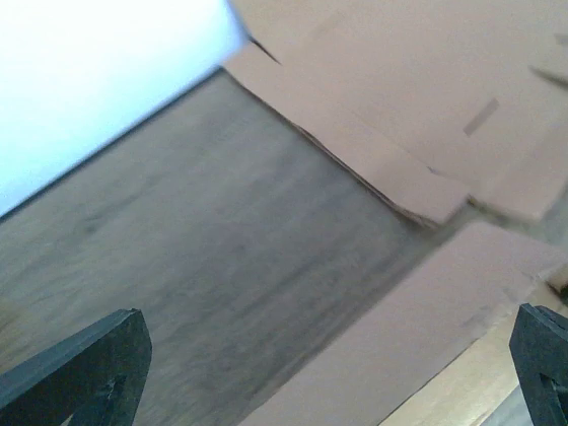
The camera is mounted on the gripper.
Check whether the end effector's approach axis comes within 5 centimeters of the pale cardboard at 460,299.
No.
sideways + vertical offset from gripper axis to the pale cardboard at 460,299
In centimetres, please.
right by 6.1, down by 5.4
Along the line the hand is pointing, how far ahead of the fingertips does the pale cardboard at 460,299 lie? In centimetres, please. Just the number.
7.4
